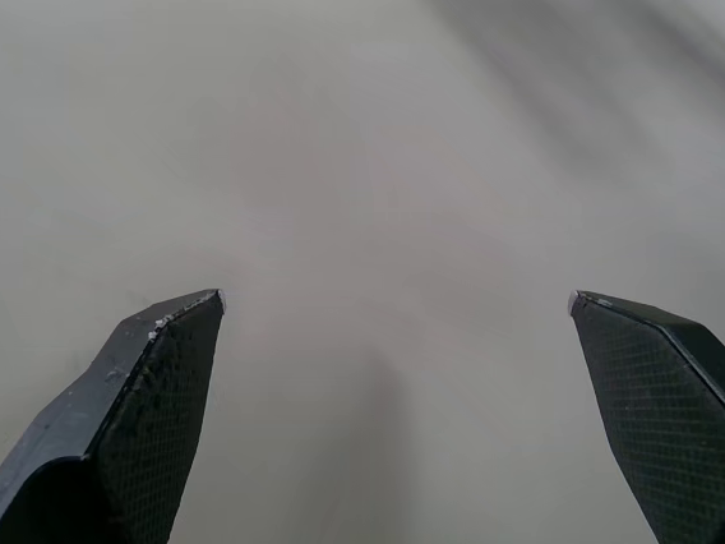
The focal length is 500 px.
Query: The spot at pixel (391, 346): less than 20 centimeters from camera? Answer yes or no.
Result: yes
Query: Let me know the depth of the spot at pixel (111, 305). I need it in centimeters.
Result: 9.8 centimeters
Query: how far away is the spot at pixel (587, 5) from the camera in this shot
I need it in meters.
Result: 0.251 meters
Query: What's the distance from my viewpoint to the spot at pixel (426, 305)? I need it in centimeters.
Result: 12.9 centimeters
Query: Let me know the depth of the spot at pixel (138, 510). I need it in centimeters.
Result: 6.3 centimeters
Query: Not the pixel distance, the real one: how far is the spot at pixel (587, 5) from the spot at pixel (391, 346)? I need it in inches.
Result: 8.9 inches
